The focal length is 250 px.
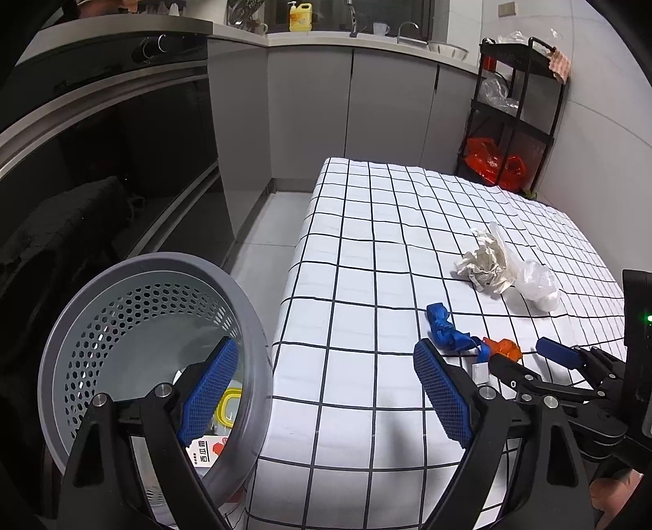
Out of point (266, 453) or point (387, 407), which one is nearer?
point (266, 453)

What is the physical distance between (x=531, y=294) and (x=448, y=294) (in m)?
0.097

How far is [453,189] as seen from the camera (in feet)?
1.372

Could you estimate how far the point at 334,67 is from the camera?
2.469 ft

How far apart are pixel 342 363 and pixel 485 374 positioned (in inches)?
4.60

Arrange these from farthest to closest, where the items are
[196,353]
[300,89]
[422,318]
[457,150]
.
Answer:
[457,150], [300,89], [196,353], [422,318]

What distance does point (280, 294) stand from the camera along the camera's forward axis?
0.774m

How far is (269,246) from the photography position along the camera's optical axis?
0.931 m

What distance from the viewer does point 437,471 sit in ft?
0.396

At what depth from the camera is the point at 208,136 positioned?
51.8cm

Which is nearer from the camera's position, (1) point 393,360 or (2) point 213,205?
(1) point 393,360

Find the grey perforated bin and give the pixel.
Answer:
[102,310]

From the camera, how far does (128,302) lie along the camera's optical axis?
23.5 centimetres

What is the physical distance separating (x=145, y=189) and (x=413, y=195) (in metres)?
0.466

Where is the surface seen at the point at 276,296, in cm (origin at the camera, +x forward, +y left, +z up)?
(77.1, 15.6, -7.3)

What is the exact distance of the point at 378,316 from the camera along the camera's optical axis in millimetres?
217

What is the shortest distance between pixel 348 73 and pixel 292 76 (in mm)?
228

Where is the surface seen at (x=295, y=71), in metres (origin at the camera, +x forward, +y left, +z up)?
(0.773, 0.129, 0.820)
